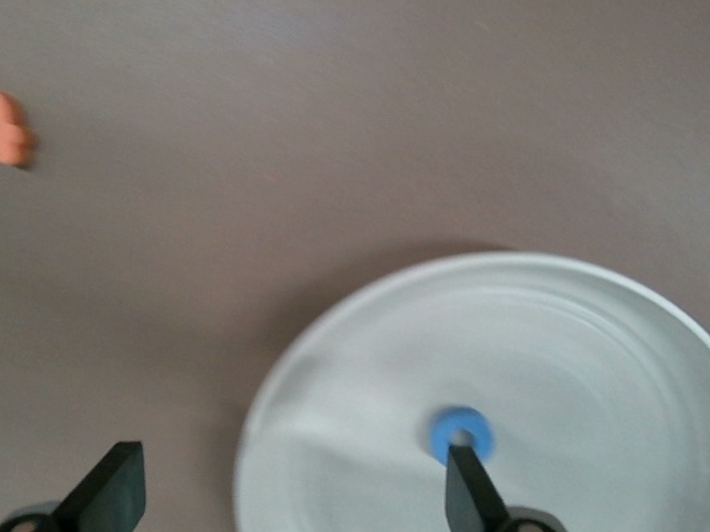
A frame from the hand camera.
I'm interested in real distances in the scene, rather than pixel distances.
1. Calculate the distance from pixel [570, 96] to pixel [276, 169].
0.115 metres.
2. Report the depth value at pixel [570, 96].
0.195 metres.
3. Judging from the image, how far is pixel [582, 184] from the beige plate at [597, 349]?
0.064 metres.
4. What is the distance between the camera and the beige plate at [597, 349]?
0.203 metres.
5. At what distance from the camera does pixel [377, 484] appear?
0.218 metres.
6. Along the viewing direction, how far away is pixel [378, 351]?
0.204 metres.
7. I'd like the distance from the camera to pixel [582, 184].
0.200 metres.
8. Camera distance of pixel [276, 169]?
0.203 metres.
